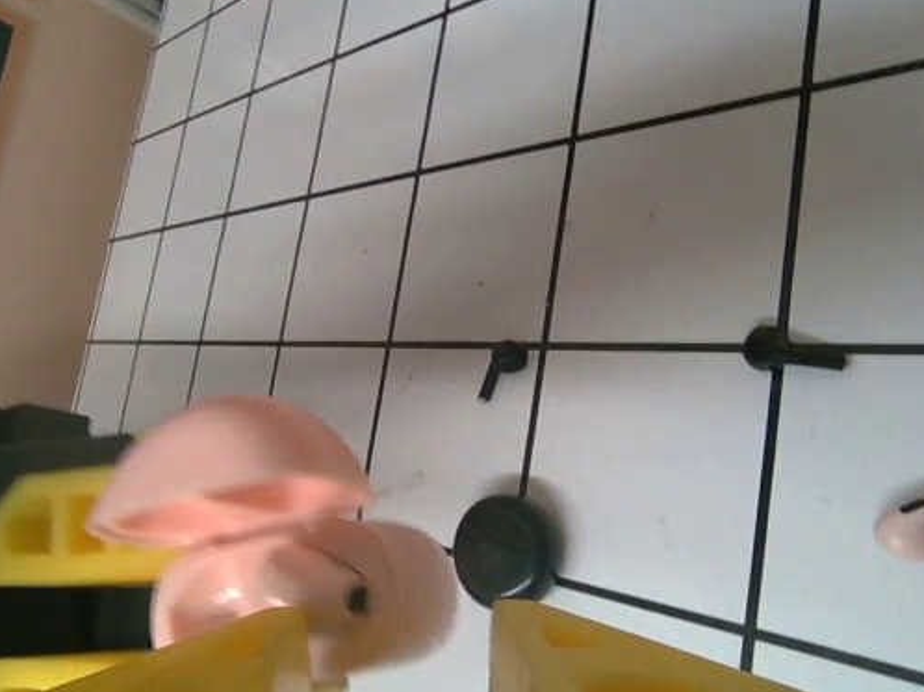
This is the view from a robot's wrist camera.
from the fingertips, is the black round disc at (505, 548) under 29 cm away
(1) No
(2) Yes
(2)
What distance lies between the seated earbud at (357, 600) and the tips of the gripper?
0.9 cm
